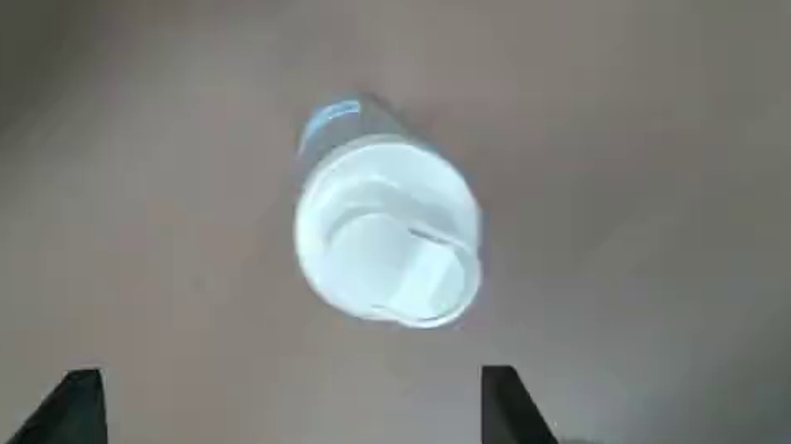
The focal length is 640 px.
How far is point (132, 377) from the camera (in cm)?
45.0
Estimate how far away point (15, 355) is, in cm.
44.4
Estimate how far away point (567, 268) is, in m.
0.450
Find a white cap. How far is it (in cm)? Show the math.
Position in the image: (385, 230)
Opposite edges: (296, 231), (478, 231)
Apparent span = 478 − 296 = 182 px
Actual span ≈ 5.8 cm
Distance from the camera = focal length × actual span / apparent span = 640 × 5.8 / 182 = 20.4 cm
